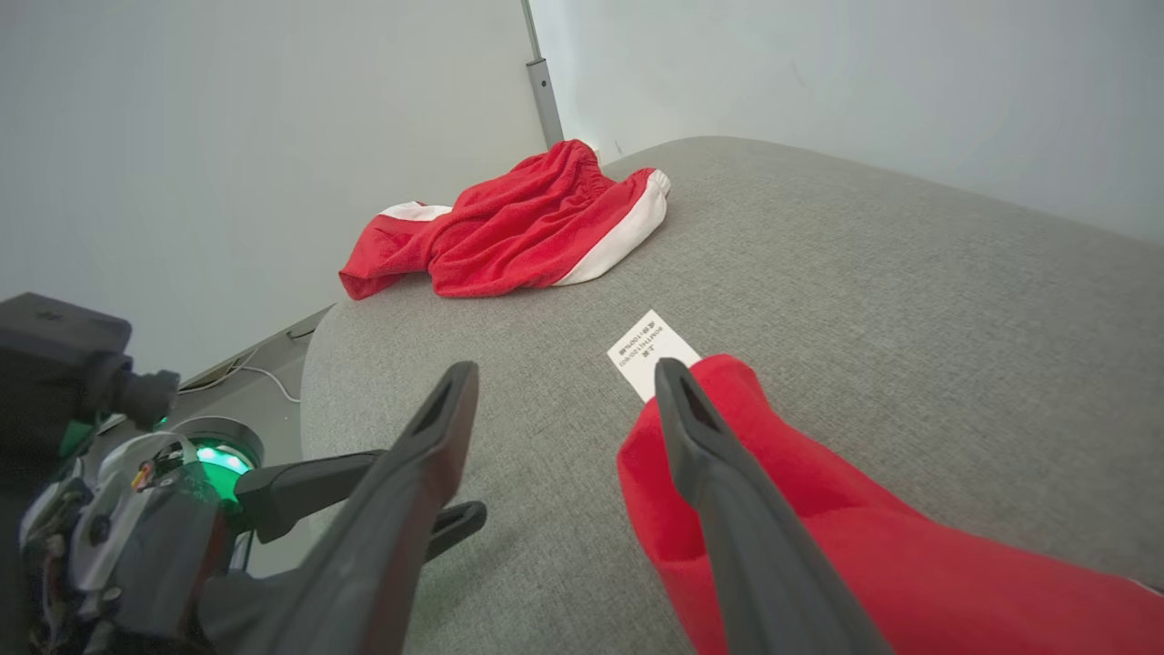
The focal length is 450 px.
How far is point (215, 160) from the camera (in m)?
0.793
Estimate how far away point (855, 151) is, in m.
0.498
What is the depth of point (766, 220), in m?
0.294
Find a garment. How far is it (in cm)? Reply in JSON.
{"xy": [547, 224], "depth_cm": 31.8}
